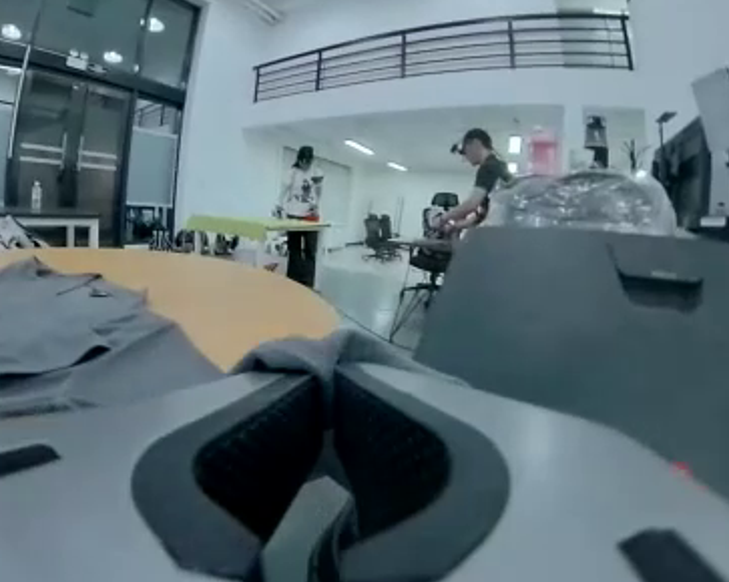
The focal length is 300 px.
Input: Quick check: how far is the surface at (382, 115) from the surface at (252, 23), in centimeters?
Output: 355.9cm
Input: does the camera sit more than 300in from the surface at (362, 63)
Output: no
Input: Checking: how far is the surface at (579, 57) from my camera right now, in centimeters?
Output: 263.7cm
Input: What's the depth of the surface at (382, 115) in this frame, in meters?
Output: 3.942m
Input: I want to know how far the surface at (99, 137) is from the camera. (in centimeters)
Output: 298.1cm
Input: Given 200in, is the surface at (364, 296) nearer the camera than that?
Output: yes
